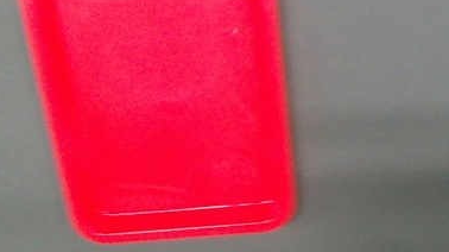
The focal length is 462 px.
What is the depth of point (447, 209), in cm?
56.5
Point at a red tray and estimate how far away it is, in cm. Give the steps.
Position in the image: (162, 85)
Edge pixels: (44, 105), (285, 78)
Size in pixels = √((285 − 44)² + (105 − 78)²) = 243 px
Real size ≈ 27.7 cm
Distance from the camera = focal length × real size ÷ size in pixels = 462 × 27.7 ÷ 243 = 52.7 cm
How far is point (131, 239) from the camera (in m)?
0.567
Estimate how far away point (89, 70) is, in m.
0.528
